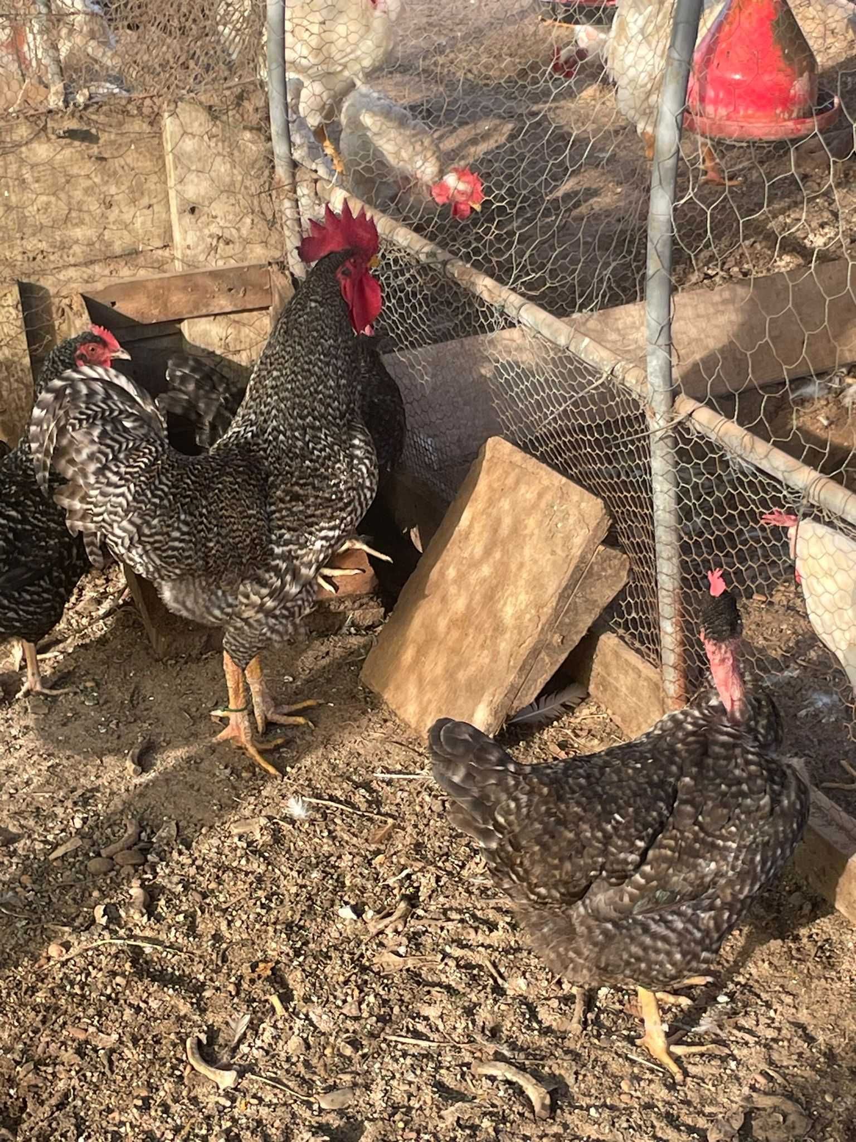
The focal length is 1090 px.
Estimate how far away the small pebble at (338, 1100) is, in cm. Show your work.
Endpoints: (318, 1104), (355, 1095)
Real size ~ 10.4 cm
Size in pixels = sqrt((355 - 318)**2 + (1104 - 1095)**2) = 38 px
Distance from the camera = focal length * real size / size in pixels = 1090 * 10.4 / 38 = 298.3 cm
